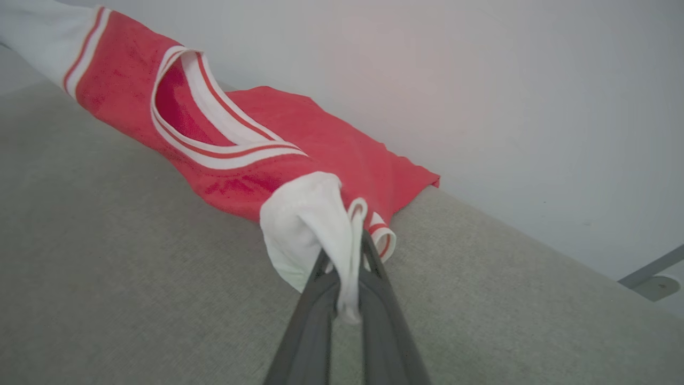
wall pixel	481,81
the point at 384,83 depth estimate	411 millimetres
